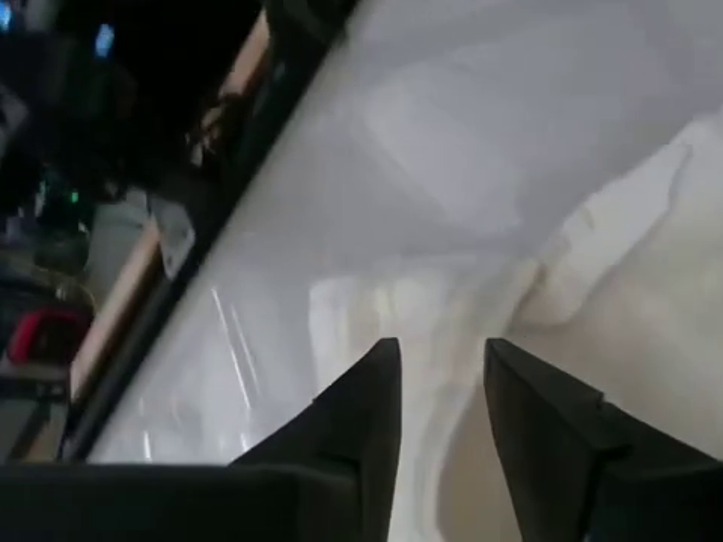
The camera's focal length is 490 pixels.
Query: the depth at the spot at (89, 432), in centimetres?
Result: 53.6 centimetres
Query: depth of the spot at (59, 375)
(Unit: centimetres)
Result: 415.8 centimetres
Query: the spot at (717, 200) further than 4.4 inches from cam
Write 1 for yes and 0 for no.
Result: 1
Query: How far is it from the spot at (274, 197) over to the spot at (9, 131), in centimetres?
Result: 16.7 centimetres
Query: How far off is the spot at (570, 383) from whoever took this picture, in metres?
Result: 0.078 metres
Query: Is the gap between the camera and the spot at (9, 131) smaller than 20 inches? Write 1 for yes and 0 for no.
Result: 1
